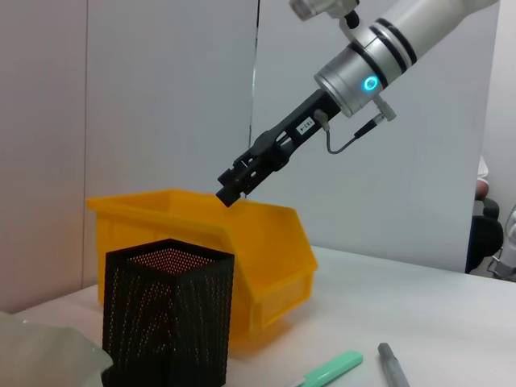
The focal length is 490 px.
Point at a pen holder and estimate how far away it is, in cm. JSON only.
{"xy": [169, 288], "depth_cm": 33.3}
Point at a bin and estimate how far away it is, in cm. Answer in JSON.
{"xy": [264, 235], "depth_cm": 56.2}
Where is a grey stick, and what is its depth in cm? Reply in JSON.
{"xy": [393, 371], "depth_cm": 41.9}
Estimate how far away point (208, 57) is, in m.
0.77
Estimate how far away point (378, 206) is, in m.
0.84
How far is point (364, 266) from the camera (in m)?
0.77
